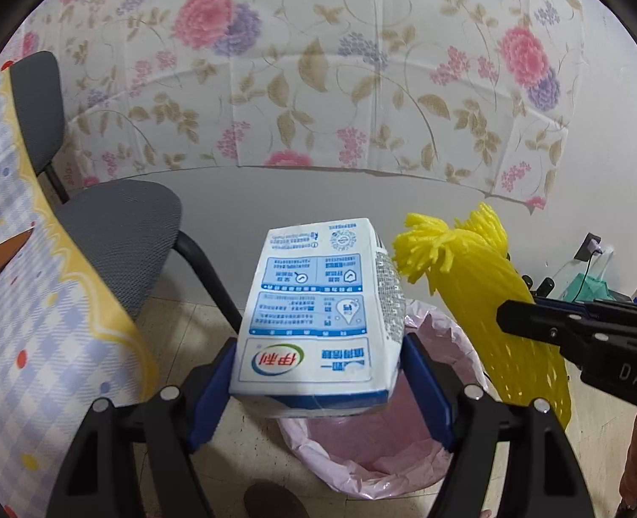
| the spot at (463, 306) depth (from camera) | 138 millimetres |
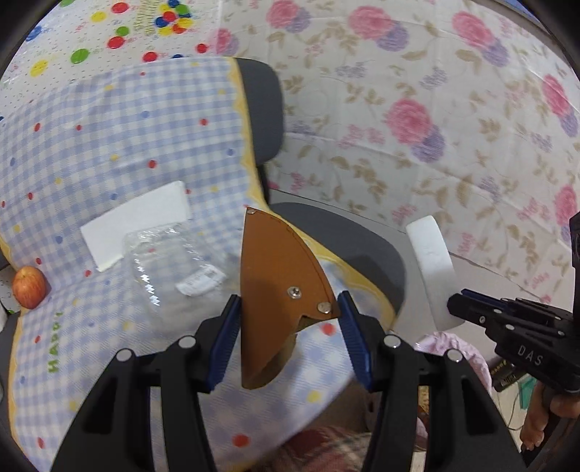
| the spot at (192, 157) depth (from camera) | 370 millimetres |
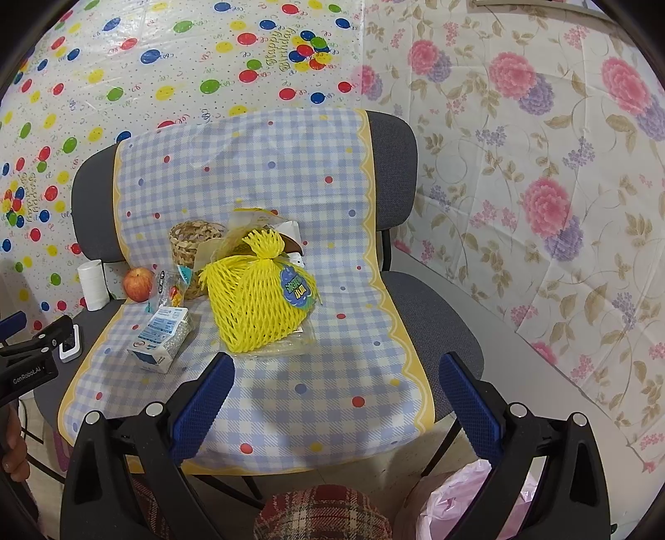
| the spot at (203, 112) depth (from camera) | 497 millimetres |
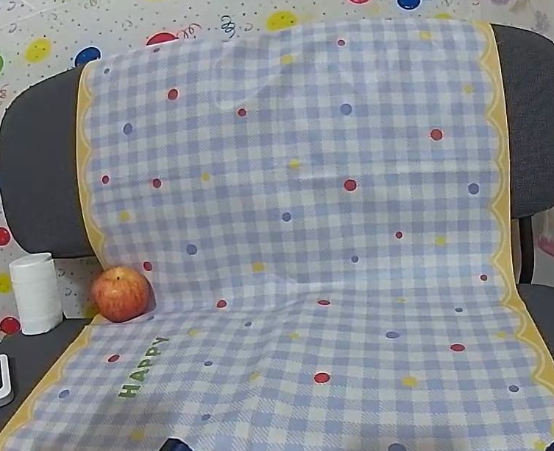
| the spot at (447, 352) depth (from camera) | 434 millimetres |
